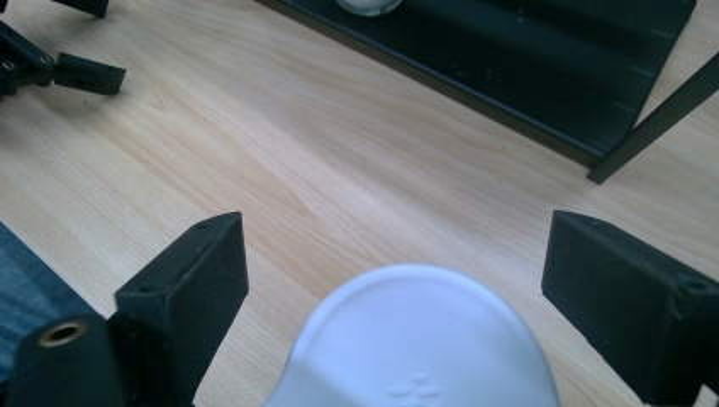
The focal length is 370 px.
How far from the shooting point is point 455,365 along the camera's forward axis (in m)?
0.08

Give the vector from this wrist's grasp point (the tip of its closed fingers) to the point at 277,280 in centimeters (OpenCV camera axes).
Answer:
(-5.7, 3.7, 10.8)

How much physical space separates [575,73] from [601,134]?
0.179 ft

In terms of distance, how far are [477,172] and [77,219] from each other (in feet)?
0.87

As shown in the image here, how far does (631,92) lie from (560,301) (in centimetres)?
23.9

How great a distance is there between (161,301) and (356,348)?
0.140 feet

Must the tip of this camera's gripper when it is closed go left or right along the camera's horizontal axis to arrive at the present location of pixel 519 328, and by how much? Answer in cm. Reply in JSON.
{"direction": "right", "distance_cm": 2.8}

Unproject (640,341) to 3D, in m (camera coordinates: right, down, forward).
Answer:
(0.054, 0.026, 0.069)

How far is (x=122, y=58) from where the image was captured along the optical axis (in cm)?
30.0

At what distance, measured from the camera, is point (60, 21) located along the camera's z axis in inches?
12.53

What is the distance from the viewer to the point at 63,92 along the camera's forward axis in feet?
0.93

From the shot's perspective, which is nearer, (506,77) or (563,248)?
(563,248)

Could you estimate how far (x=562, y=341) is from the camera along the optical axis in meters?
0.20

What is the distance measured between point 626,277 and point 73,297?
0.30 meters

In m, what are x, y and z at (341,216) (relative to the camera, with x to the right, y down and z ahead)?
(-0.010, 0.007, 0.237)

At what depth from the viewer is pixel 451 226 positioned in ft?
0.76

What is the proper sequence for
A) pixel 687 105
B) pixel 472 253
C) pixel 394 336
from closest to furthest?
pixel 394 336, pixel 687 105, pixel 472 253

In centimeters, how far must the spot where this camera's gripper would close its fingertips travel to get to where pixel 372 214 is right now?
12.5

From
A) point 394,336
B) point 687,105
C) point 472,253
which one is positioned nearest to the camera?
point 394,336

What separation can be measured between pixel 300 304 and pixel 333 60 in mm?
191

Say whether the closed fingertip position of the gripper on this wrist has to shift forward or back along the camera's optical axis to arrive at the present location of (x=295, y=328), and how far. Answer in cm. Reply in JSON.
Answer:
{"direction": "forward", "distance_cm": 9.6}

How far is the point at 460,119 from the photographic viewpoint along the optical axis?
0.874ft

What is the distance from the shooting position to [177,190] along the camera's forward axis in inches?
9.70

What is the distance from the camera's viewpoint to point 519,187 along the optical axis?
242 millimetres

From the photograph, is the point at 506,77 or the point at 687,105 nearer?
the point at 687,105

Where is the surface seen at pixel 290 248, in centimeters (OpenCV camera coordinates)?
(-4.2, 2.7, 22.8)
